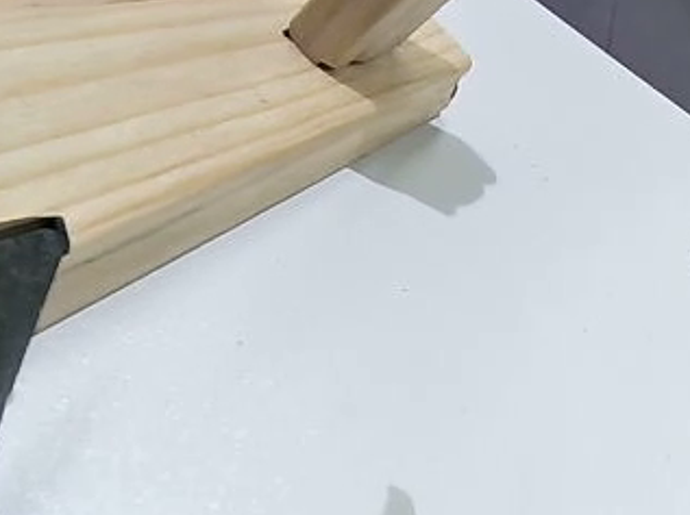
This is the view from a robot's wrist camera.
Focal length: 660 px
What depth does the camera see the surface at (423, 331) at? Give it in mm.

200 mm

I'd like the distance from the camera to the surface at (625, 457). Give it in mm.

209 mm

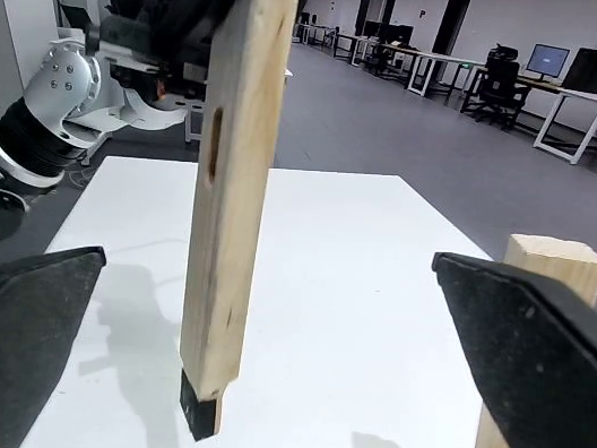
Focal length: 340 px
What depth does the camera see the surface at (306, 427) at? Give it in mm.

300 mm

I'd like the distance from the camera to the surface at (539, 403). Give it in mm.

60 mm

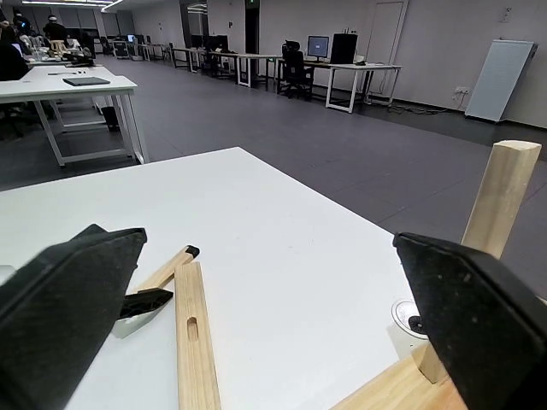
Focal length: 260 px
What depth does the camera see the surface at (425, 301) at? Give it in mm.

83 mm

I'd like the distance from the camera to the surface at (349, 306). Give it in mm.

336 mm

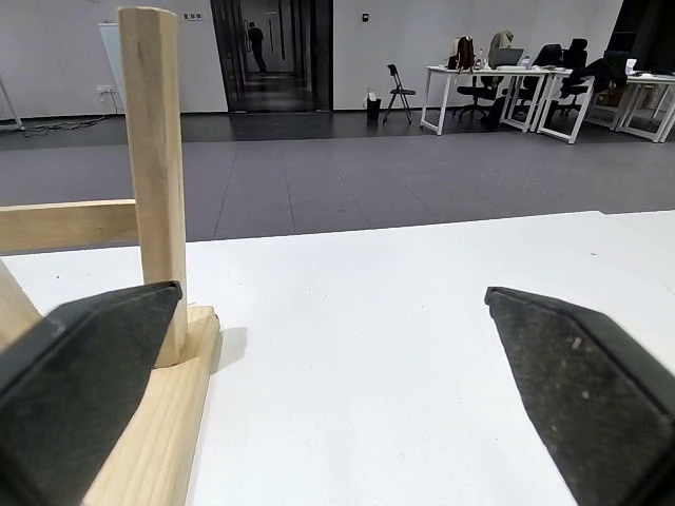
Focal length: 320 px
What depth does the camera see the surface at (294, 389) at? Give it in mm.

246 mm

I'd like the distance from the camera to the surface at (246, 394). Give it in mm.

241 mm

